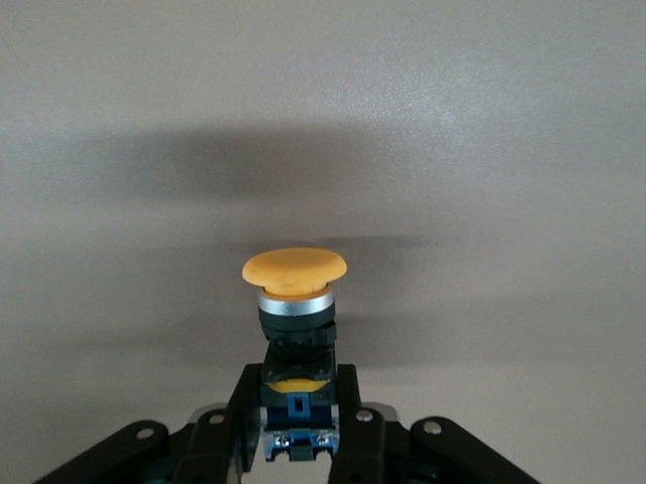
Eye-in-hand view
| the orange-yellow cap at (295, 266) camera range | 14 cm |
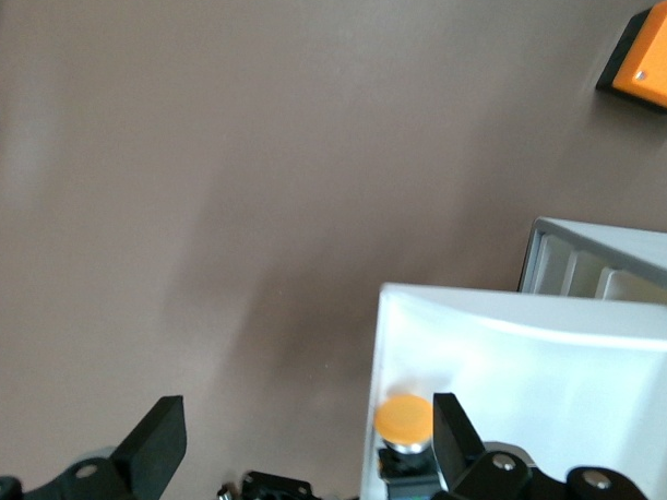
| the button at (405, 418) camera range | 26 cm |
